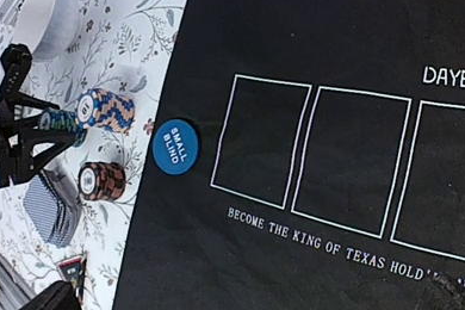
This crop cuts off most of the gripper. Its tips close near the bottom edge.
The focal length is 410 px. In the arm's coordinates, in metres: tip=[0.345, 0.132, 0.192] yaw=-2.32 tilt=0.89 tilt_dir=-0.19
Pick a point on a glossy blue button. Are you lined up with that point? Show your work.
Glossy blue button: at (175, 141)
Where the gripper would land if lowered straight down: (405, 240)
Offset right in the image ≈ -0.189 m
Offset up in the image ≈ 0.089 m
Image right, in the arm's axes = (cos(yaw), sin(yaw)) = (cos(-2.32), sin(-2.32)) = (-0.681, -0.732)
Image up, in the arm's axes = (-sin(yaw), cos(yaw)) = (0.732, -0.681)
Move = offset right × image right + offset up × image up = -0.189 × (-0.681, -0.732) + 0.089 × (0.732, -0.681) = (0.194, 0.078) m
Target = tip + move = (0.345, 0.132) + (0.194, 0.078) = (0.539, 0.210) m
Distance to move = √(0.194² + 0.078²) = 0.209 m
Lined up (within 0.02 m)? 0.209 ≥ 0.02, so no
